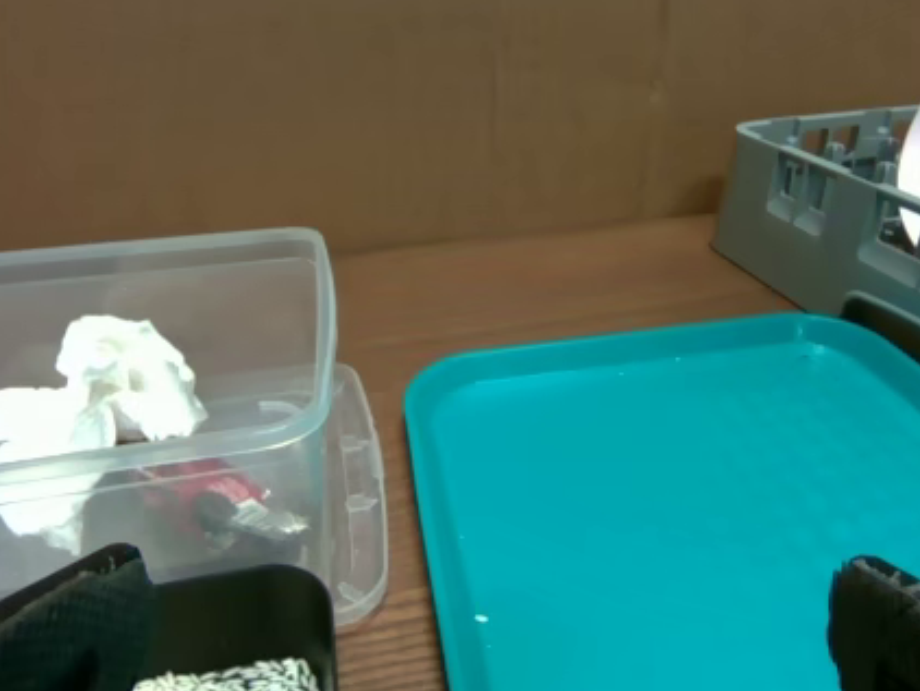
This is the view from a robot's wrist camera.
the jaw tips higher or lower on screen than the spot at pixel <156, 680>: higher
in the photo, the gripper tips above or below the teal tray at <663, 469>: below
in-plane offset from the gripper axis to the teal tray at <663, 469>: right 8.6 centimetres; down 15.0 centimetres
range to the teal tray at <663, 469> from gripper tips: 28.3 centimetres
